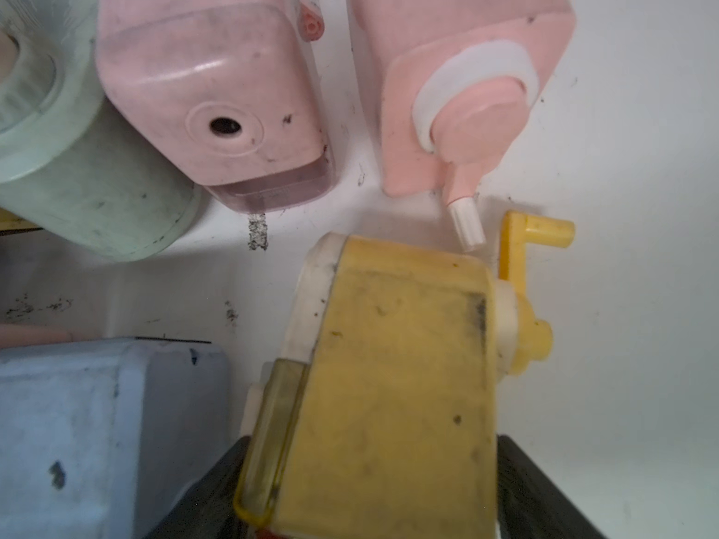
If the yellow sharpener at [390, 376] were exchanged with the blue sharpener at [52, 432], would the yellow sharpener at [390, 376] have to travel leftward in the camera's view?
yes
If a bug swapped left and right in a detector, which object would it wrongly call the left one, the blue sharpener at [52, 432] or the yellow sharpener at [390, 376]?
the yellow sharpener
